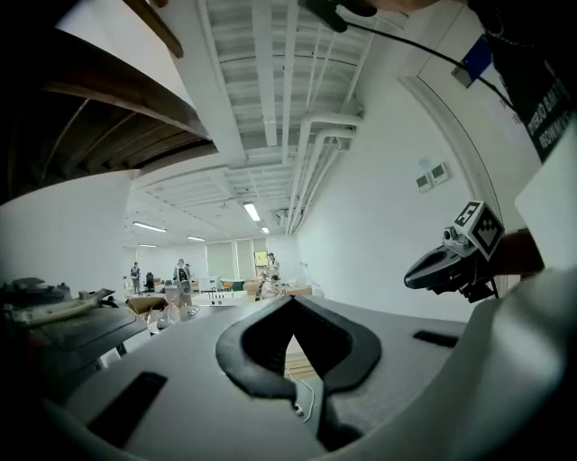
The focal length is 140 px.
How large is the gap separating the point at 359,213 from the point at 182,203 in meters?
3.56

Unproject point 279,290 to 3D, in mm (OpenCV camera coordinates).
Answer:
(-377, 1849, 3950)

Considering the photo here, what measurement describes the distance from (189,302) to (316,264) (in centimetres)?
422.1

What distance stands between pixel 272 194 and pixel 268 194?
0.11 meters

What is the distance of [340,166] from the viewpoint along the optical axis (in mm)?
1561

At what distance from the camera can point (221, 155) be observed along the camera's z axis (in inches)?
51.65

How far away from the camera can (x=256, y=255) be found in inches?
213.47

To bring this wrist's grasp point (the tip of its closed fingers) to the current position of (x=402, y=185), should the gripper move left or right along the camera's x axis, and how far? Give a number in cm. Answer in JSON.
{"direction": "right", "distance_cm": 73.0}

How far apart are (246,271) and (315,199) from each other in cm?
415.4

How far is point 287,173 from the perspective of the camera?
2303mm

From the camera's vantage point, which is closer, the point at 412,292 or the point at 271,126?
the point at 412,292

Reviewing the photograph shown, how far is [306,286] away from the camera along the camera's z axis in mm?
3349

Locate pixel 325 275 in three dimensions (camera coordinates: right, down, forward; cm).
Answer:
(71.1, 95.0, 274.7)

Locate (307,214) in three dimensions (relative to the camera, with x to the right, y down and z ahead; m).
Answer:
(0.452, -0.427, 3.674)

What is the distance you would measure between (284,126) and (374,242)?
1.33m

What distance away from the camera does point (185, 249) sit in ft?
15.87

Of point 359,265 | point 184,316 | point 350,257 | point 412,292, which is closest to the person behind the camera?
point 412,292

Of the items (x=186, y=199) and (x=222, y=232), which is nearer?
(x=186, y=199)

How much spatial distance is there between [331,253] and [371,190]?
4.654 ft

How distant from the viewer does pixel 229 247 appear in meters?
5.44

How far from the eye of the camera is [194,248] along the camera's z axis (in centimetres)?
499.3

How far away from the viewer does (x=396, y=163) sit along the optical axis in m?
0.74

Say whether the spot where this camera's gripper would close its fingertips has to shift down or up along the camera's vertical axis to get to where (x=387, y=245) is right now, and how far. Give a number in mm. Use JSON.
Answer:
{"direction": "down", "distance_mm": 70}

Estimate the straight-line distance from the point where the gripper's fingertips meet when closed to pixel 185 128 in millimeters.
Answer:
1226

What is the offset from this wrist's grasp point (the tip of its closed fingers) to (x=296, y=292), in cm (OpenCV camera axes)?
(11.2, 150.4, 311.6)

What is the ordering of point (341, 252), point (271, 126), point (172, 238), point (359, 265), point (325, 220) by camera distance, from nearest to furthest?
point (271, 126) < point (359, 265) < point (341, 252) < point (325, 220) < point (172, 238)

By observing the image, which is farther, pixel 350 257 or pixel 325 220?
pixel 325 220
